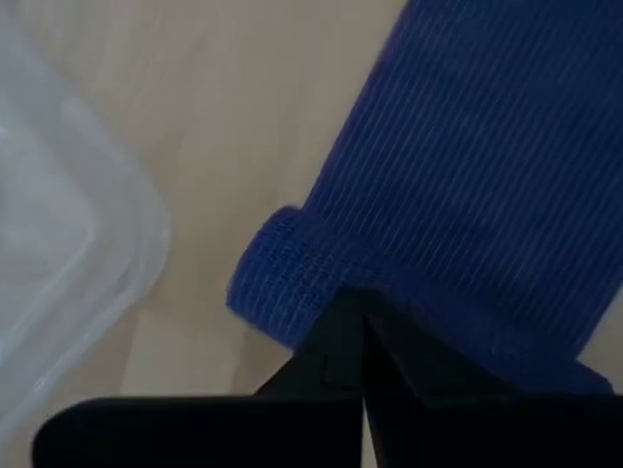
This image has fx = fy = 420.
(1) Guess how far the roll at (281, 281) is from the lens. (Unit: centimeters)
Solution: Its depth is about 11.4 cm.
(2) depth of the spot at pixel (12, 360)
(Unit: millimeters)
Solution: Somewhere near 168 mm.
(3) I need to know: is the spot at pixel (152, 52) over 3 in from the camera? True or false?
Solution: True
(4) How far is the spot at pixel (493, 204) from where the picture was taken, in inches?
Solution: 4.9 in or so.
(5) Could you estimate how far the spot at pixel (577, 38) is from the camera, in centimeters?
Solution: Roughly 12.0 cm from the viewpoint.
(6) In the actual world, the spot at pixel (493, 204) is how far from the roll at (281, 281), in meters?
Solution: 0.066 m or so.
